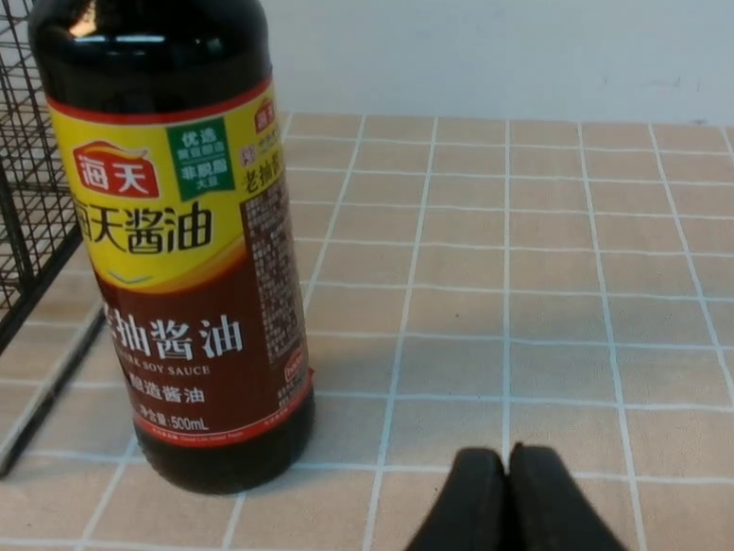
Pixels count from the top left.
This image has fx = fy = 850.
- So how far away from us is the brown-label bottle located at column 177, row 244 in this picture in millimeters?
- 268 millimeters
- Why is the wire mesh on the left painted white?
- It isn't white; the mesh is black.
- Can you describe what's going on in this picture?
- A dark bottle with a yellow and brown label printed with Chinese text stands on a tan surface marked with a pale grid. Part of a black wire mesh object is at the left edge, and a plain pale wall is behind. The dark tips of a gripper poke in at the bottom.
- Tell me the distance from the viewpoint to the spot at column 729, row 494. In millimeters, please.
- 332 millimeters
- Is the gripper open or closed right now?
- It looks closed.
